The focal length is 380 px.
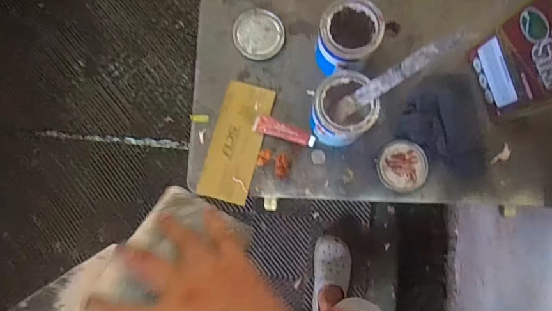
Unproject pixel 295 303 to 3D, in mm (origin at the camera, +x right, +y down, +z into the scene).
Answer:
(67, 503, 1306)

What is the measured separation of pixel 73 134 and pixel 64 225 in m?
0.33

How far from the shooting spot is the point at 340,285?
1243mm

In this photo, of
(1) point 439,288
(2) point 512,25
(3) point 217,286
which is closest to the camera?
(3) point 217,286

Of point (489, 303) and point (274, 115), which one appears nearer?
point (274, 115)

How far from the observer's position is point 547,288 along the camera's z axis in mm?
855

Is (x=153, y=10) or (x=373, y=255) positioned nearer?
(x=373, y=255)

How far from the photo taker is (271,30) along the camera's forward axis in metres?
0.76

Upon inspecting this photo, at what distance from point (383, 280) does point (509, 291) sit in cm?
40.0

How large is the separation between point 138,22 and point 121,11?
0.260 feet

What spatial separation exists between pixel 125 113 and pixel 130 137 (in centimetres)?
8.9

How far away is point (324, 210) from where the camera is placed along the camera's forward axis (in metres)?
1.33

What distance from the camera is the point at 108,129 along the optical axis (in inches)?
55.64

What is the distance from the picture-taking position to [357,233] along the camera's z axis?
1.32 meters

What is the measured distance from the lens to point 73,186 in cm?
140.7

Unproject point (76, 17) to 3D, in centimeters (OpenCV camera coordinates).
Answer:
(-76.5, -52.9, 147.1)

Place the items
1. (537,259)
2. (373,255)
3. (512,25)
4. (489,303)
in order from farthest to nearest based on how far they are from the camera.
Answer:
(373,255), (489,303), (537,259), (512,25)

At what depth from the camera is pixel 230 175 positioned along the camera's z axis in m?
0.73

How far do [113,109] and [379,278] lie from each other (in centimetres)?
112.8

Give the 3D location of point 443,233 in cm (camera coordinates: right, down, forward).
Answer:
(64.6, 30.2, 147.9)

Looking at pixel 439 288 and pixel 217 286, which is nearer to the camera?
pixel 217 286

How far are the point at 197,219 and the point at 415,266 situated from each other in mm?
1365

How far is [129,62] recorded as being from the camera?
1.44 m
